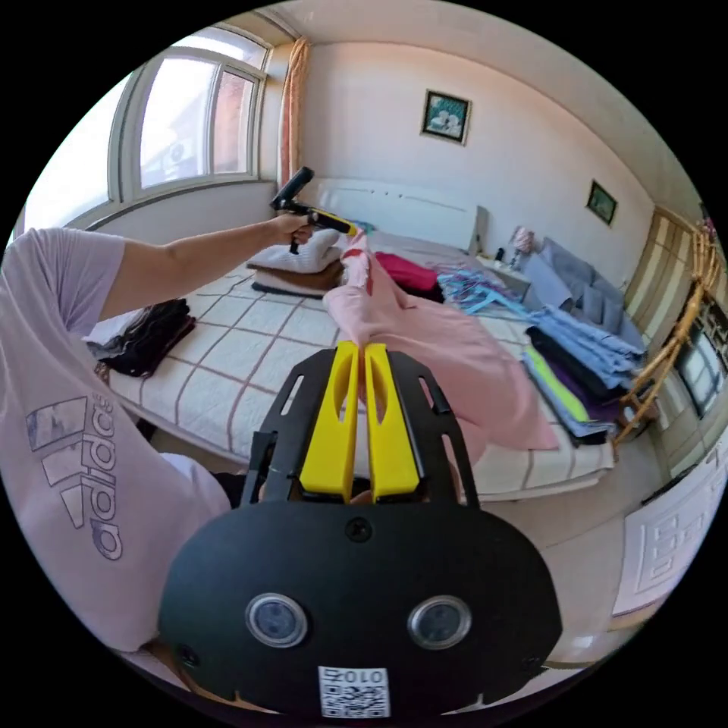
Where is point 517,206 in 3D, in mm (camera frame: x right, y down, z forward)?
(1828, -1960, 1659)

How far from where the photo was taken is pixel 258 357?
0.587 m

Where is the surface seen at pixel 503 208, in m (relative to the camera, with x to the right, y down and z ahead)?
(1.644, -1.918, 1.723)

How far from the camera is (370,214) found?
80.16 inches

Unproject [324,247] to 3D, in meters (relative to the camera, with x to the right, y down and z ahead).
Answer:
(-0.154, -0.490, 0.751)

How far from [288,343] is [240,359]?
0.155 m

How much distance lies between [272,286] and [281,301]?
0.320ft

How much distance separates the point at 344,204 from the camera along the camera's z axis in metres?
1.985

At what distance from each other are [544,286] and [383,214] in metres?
1.956

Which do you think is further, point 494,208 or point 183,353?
point 494,208

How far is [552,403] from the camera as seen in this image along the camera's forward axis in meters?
0.567

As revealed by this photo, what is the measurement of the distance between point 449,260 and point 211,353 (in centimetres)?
176.6

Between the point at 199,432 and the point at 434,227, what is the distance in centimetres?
269.0

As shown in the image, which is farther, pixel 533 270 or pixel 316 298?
pixel 533 270

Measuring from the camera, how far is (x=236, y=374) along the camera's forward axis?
532 millimetres

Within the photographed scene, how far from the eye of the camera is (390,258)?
2.811 ft

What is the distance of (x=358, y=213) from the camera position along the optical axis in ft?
6.703

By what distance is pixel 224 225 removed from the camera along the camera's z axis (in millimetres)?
1188

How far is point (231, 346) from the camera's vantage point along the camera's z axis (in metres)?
0.611

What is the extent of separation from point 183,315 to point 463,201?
273.4cm

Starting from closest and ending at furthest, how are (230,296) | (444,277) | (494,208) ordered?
(230,296)
(444,277)
(494,208)

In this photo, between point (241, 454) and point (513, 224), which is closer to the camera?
point (241, 454)

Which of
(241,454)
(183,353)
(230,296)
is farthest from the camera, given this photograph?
(230,296)
